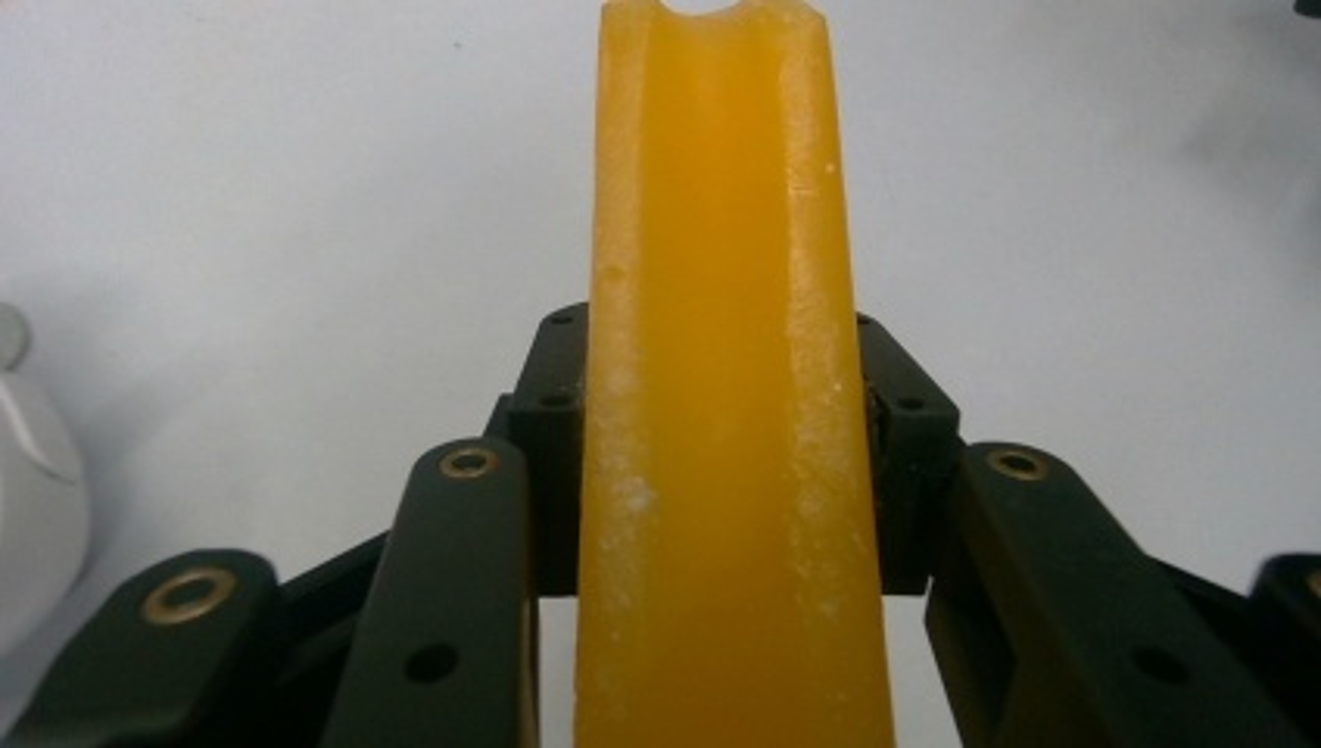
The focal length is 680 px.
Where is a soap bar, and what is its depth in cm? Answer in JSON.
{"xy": [730, 624], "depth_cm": 6.9}
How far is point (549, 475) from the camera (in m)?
0.085
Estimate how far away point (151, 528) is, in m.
0.200
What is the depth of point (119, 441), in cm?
20.7
